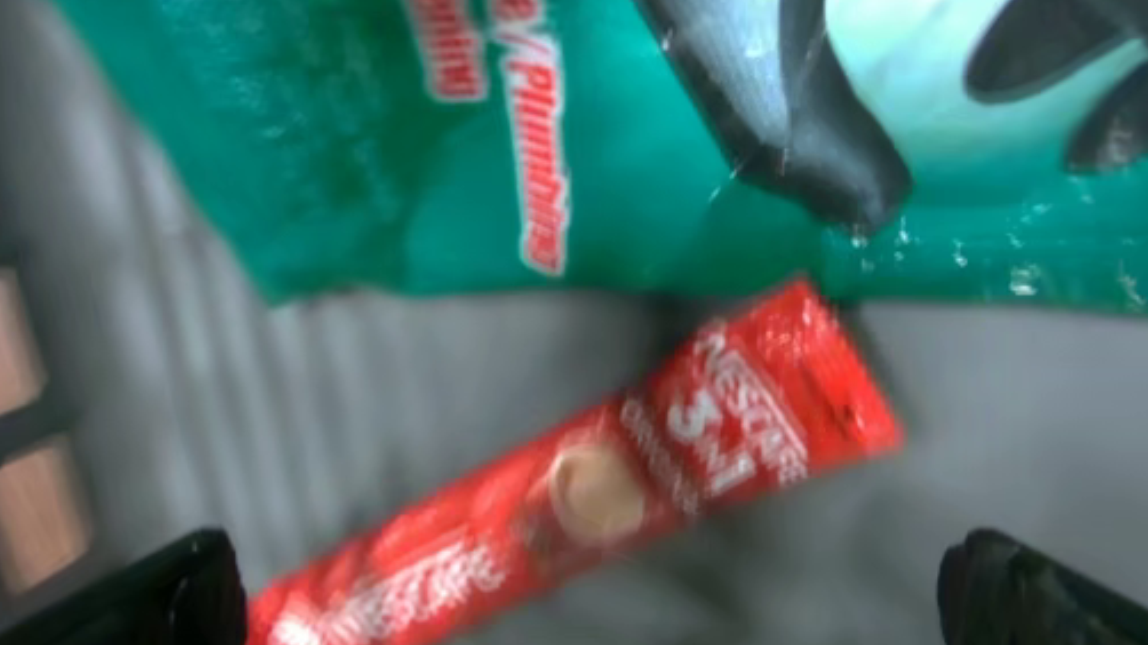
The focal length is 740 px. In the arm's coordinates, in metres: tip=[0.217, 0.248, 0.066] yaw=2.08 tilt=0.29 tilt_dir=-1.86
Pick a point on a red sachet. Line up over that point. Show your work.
Red sachet: at (762, 410)
Spot straight below the gripper: (643, 445)
Gap right in the picture ≈ 0.020 m
Gap up in the picture ≈ 0.009 m
Picture right, in the arm's axes = (cos(yaw), sin(yaw)) = (cos(2.08), sin(2.08)) = (-0.487, 0.873)
Picture up, in the arm's axes = (-sin(yaw), cos(yaw)) = (-0.873, -0.487)
Move = gap right · picture right + gap up · picture up = 0.020 · (-0.487, 0.873) + 0.009 · (-0.873, -0.487) = (-0.018, 0.013) m
Goal = tip + move = (0.217, 0.248) + (-0.018, 0.013) = (0.199, 0.261) m
Distance to move = √((-0.018)² + 0.013²) = 0.022 m
Lined up before the move (within 0.02 m)? 0.022 ≥ 0.02, so no
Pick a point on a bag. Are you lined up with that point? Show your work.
Bag: at (909, 94)
Spot straight below the gripper: (643, 445)
Gap right in the picture ≈ 0.037 m
Gap up in the picture ≈ 0.060 m
Picture right, in the arm's axes = (cos(yaw), sin(yaw)) = (cos(2.08), sin(2.08)) = (-0.487, 0.873)
Picture up, in the arm's axes = (-sin(yaw), cos(yaw)) = (-0.873, -0.487)
Move = gap right · picture right + gap up · picture up = 0.037 · (-0.487, 0.873) + 0.060 · (-0.873, -0.487) = (-0.070, 0.003) m
Goal = tip + move = (0.217, 0.248) + (-0.070, 0.003) = (0.147, 0.251) m
Distance to move = √((-0.070)² + 0.003²) = 0.070 m
Lined up (within 0.02 m)? 0.070 ≥ 0.02, so no
